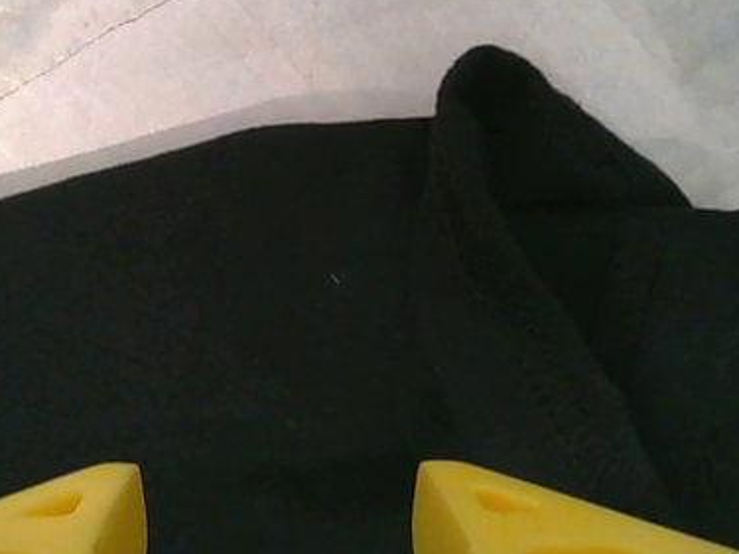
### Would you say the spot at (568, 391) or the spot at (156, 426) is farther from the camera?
The spot at (156, 426).

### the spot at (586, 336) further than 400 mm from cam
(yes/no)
No.

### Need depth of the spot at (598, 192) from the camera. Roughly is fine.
About 151 mm.

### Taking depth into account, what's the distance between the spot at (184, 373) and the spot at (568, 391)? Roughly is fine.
About 79 mm.

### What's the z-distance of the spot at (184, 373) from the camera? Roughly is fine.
About 168 mm.

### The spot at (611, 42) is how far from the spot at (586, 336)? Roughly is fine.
About 59 mm.

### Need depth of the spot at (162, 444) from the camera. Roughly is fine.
About 169 mm.

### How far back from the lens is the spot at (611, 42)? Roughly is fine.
About 158 mm.

